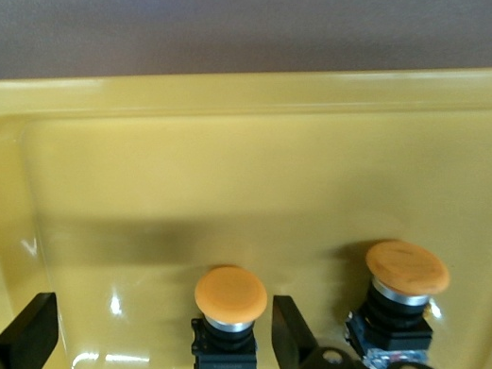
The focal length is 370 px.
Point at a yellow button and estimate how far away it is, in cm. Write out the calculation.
Position in the image: (231, 296)
Endpoints: (195, 294), (266, 294)
Size in the image = 266 - 195 = 71 px
Physical size ≈ 3.8 cm
Distance from the camera = focal length · physical size / size in the image = 370 · 3.8 / 71 = 19.8 cm
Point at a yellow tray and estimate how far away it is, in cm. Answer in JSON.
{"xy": [99, 191], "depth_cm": 19.4}
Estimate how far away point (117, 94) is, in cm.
14.7
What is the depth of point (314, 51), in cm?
16.9
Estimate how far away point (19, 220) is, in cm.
18.9
